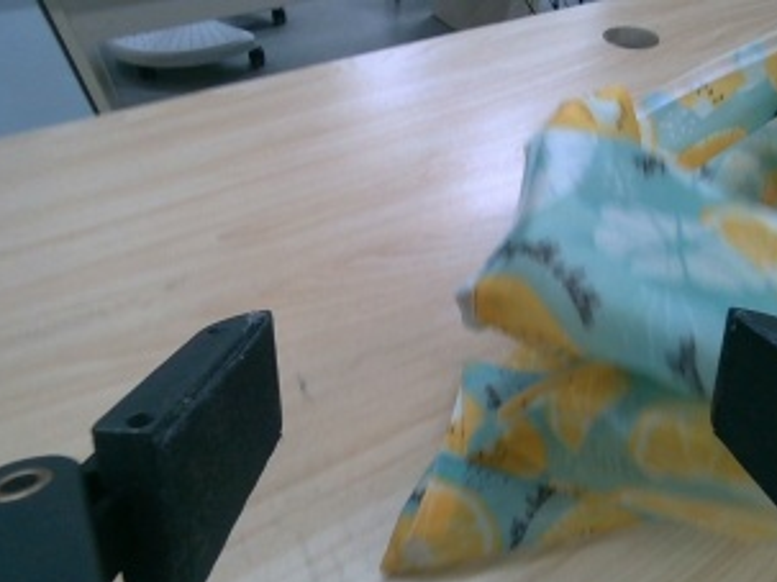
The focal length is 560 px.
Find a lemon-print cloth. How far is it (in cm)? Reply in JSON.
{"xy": [706, 185], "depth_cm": 15.4}
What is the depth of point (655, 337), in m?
0.132
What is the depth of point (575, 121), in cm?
16.2
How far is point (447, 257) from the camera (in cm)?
30.1
